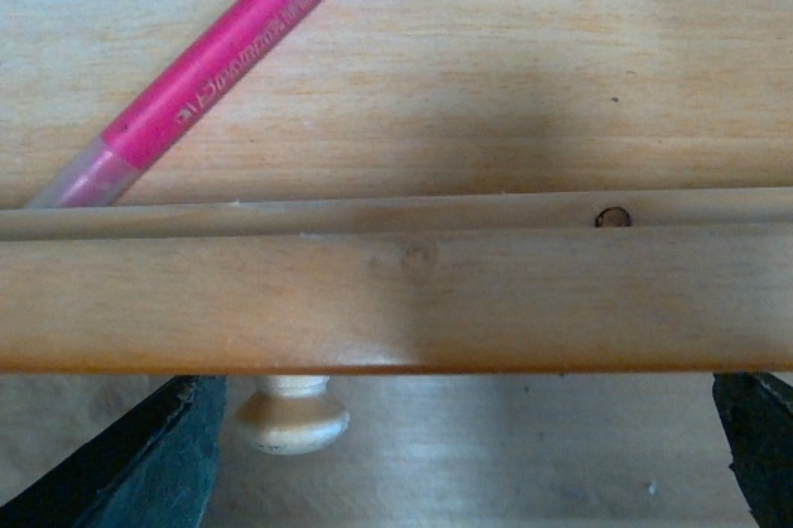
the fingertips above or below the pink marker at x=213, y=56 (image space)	below
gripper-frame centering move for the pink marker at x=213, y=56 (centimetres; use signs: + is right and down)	-5.7, -3.3
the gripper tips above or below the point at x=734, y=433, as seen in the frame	above
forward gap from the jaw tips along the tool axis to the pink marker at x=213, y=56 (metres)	0.075
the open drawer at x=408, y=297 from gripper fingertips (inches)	1.4
